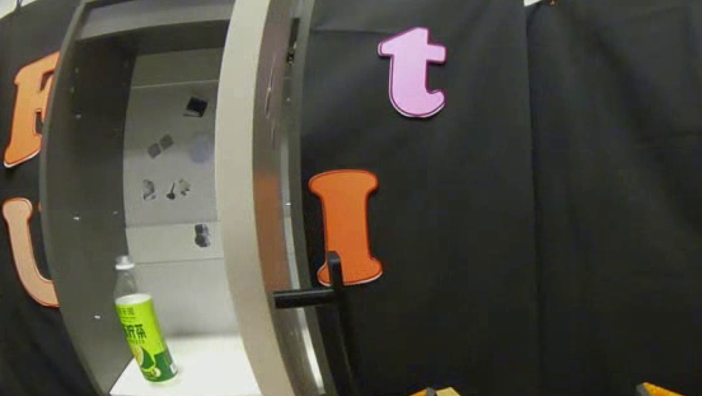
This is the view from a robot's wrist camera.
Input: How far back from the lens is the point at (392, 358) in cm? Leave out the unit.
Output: 55.6
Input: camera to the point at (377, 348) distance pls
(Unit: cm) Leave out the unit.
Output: 55.2
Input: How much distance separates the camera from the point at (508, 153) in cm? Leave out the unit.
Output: 59.8
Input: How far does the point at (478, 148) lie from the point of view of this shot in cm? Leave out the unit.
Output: 59.0
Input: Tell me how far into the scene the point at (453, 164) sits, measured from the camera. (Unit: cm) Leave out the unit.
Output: 58.4
